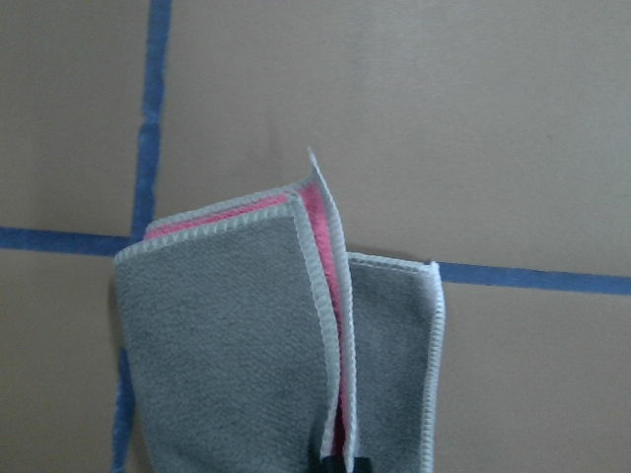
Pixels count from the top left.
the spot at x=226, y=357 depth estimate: 0.19 metres
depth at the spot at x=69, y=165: 0.22 metres
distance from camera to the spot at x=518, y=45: 0.24 metres
